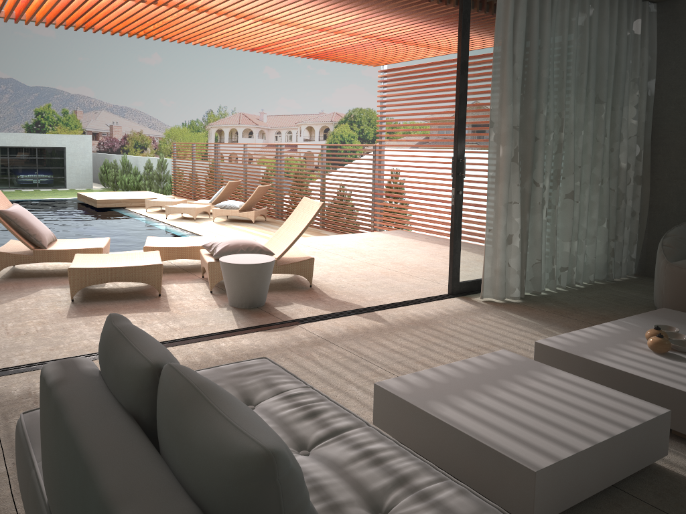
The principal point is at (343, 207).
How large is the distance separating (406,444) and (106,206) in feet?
46.0

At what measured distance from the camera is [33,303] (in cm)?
496

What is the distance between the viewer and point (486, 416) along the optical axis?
241 centimetres

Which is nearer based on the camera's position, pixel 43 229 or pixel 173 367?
pixel 173 367

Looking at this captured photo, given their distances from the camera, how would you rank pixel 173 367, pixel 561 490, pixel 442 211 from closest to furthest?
pixel 173 367, pixel 561 490, pixel 442 211

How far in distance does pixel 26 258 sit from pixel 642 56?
664 centimetres

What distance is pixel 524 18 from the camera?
16.8ft

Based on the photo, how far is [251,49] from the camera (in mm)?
8885

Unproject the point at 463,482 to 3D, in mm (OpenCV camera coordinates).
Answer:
(466, 1061, 2284)

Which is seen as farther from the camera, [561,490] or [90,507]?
[561,490]

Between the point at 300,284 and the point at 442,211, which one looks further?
the point at 442,211

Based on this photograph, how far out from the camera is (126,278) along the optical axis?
517 cm

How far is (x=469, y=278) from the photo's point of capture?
5606mm

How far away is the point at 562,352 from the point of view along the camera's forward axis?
3245 mm

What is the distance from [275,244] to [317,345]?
2154 mm

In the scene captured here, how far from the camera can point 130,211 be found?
14.6m

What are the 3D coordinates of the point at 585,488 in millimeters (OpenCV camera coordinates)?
(894, 1040, 2185)

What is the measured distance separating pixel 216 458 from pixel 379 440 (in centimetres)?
106

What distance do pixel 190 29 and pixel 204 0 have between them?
1677 mm

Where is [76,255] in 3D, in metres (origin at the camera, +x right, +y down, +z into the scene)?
(-2.51, 0.46, 5.57)

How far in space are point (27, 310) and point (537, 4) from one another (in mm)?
4987

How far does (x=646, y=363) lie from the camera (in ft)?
10.1

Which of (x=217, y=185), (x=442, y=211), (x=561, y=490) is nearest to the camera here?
(x=561, y=490)
